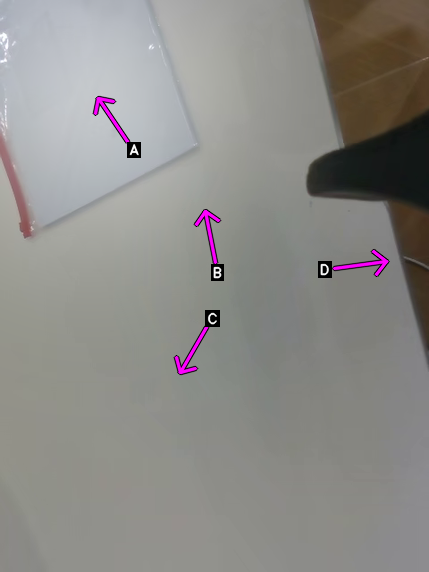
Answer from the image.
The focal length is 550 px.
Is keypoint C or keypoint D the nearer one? keypoint D
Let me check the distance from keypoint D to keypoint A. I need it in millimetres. 332
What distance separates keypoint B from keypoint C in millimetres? 161
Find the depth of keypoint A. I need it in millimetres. 564
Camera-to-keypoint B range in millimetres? 520
